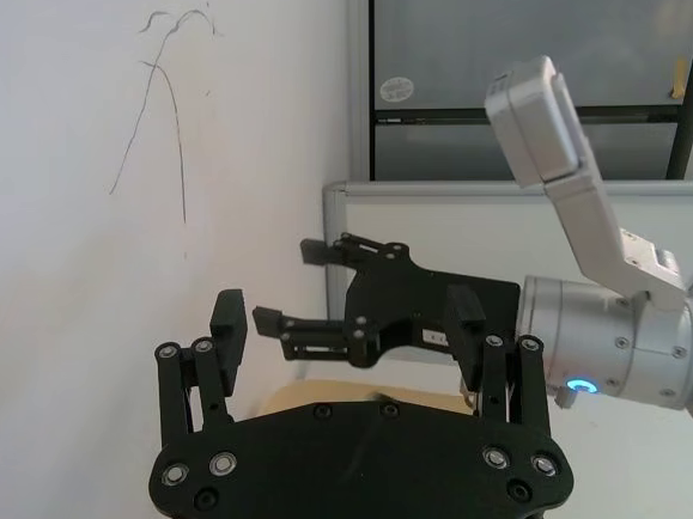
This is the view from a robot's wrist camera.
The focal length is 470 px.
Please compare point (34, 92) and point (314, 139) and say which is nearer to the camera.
point (34, 92)

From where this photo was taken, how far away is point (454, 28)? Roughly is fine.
106 centimeters

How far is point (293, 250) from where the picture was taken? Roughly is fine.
63 centimeters

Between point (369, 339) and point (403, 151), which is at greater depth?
point (403, 151)

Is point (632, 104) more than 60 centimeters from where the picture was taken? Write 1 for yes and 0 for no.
1

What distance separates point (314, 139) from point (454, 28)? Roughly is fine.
57 centimeters

